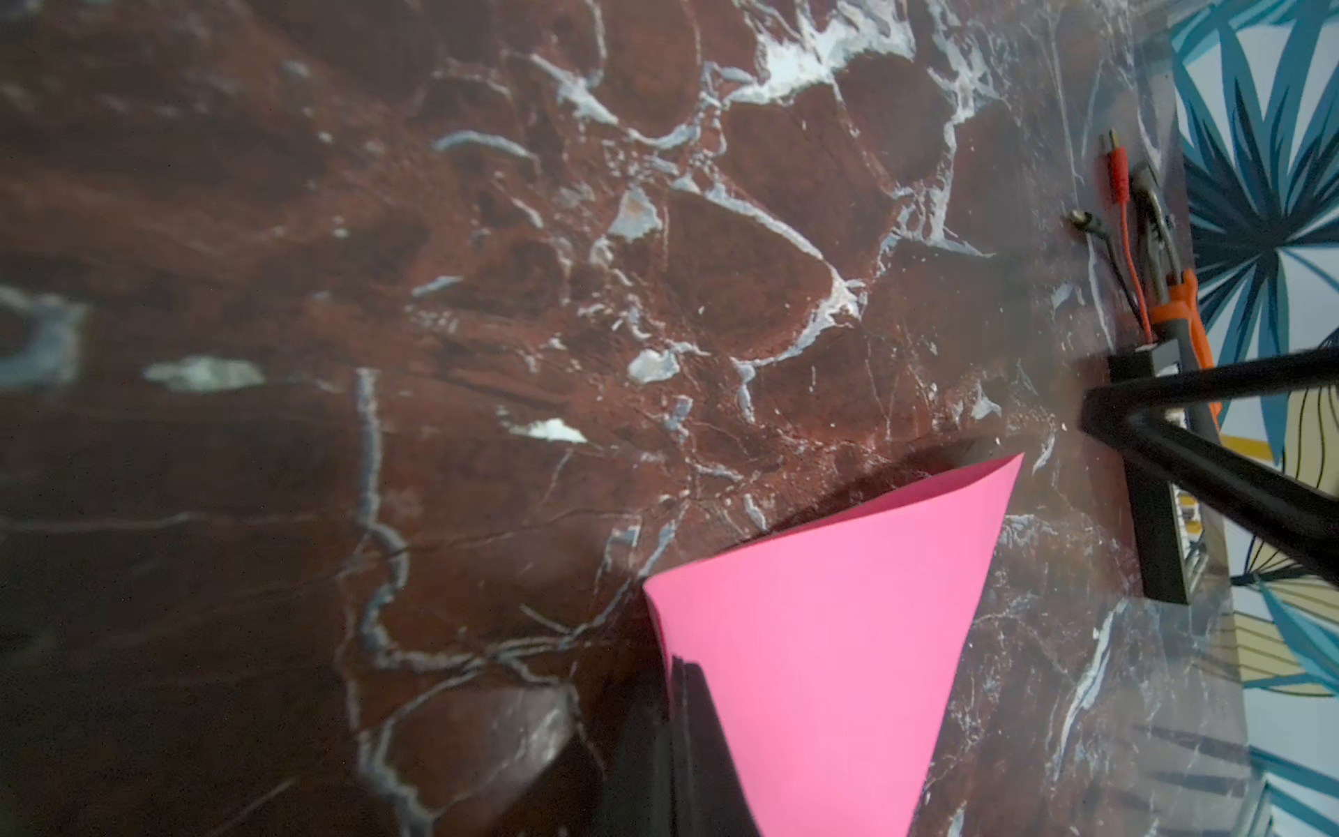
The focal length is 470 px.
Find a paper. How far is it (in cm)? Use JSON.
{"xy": [820, 623], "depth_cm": 12.5}
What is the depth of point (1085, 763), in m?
0.221
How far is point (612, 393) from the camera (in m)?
0.099
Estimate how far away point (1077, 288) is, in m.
0.265
